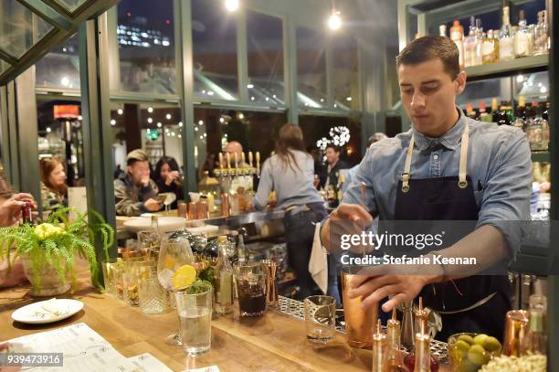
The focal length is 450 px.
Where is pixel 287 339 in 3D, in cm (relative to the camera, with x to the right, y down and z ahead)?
(2, 43, 126)

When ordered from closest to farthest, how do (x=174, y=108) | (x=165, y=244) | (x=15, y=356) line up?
(x=15, y=356) < (x=165, y=244) < (x=174, y=108)

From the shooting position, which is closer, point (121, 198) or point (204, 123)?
point (121, 198)

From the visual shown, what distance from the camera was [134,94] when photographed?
442cm

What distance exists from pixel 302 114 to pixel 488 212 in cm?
493

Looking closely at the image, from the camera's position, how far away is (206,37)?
5250 mm

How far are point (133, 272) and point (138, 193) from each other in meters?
2.93

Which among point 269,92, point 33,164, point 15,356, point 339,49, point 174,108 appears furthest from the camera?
point 339,49

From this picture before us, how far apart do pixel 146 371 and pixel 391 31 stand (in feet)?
23.3

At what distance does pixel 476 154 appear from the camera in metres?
1.57

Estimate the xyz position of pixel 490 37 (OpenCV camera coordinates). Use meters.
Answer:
(1.36, -0.96, 2.91)

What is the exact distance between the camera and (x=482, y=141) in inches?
62.3

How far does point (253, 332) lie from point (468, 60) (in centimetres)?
241

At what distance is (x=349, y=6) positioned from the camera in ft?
23.6

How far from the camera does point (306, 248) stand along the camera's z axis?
13.9ft

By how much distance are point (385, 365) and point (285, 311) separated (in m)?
0.58

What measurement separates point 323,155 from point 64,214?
17.6 ft

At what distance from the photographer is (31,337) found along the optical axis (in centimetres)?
136

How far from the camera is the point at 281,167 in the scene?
420cm

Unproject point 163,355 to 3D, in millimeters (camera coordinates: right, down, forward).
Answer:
(-307, 449, 1204)

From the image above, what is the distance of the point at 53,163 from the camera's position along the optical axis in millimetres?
4203

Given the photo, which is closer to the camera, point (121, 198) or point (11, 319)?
point (11, 319)

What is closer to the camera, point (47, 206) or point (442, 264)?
point (442, 264)
